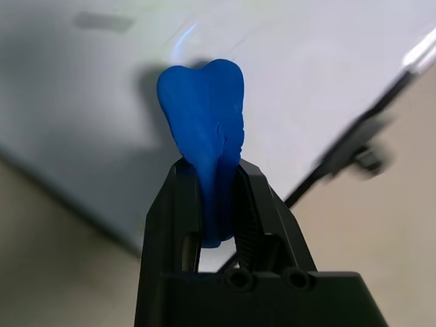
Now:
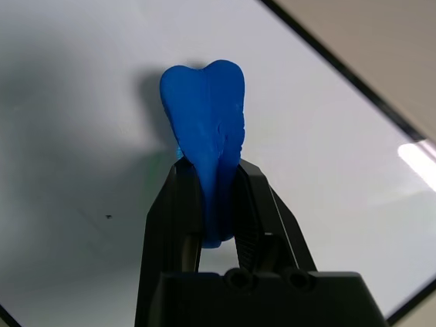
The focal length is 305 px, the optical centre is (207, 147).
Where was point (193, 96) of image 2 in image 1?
moved
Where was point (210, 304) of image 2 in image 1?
on the gripper
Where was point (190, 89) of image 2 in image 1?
moved
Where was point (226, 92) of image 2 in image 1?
moved
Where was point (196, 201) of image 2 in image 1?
on the gripper
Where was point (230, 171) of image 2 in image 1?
on the gripper
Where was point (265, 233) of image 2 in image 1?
on the gripper
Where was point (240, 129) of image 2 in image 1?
on the gripper
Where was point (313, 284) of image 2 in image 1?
on the gripper
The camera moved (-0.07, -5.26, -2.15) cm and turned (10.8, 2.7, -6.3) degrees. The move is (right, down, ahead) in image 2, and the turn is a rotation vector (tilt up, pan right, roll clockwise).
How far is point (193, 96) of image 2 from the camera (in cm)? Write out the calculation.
Match in image 1: it moved, so can't triangulate
Depth by eye: about 11.7 cm
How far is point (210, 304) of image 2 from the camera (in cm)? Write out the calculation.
Match in image 1: it moves with the camera, so can't triangulate
Depth by eye: about 6.0 cm
